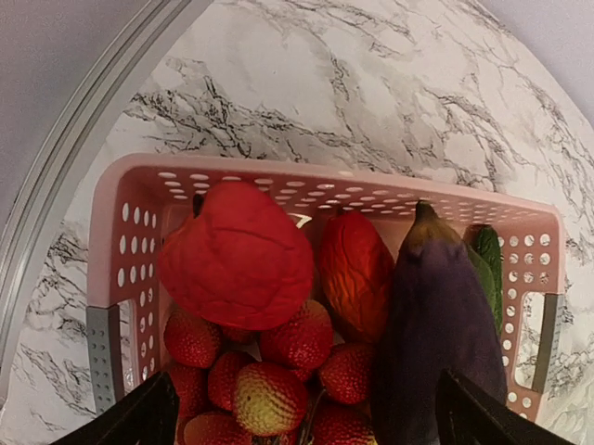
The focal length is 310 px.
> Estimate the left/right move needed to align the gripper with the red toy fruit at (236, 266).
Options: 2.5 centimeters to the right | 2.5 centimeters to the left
2.5 centimeters to the left
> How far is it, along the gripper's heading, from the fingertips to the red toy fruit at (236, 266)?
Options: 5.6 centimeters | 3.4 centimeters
3.4 centimeters
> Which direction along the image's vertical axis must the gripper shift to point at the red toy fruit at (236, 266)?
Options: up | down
up
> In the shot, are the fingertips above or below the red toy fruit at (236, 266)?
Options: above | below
below
